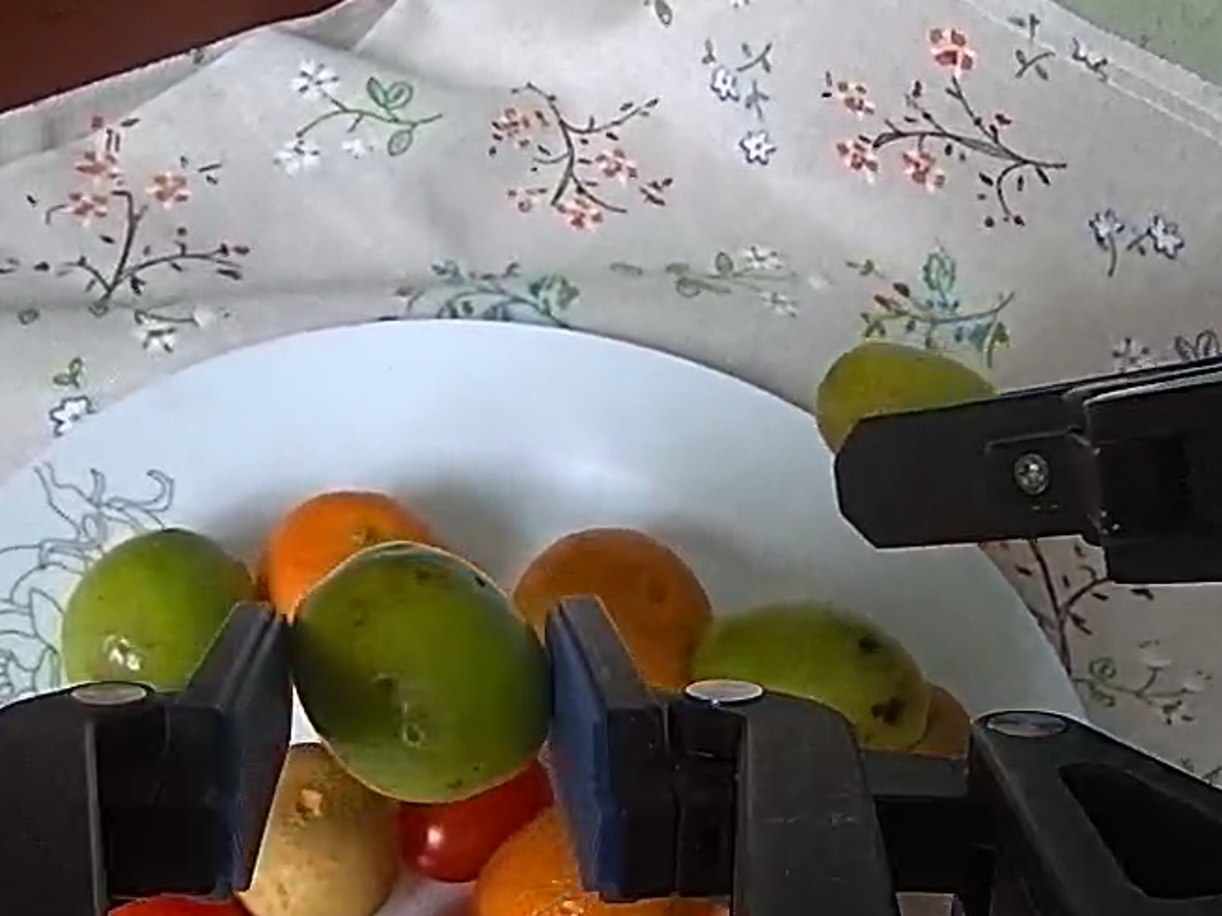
Measure how far the white plate at pixel (513, 437) and the green fruit at pixel (420, 681) are from each other.
A. 5.2 inches B. 11.1 inches
Answer: A.
What width must the gripper clear to close on the green fruit at pixel (420, 681)?
A. 1.0 inches B. 2.2 inches C. 1.5 inches
Answer: A.
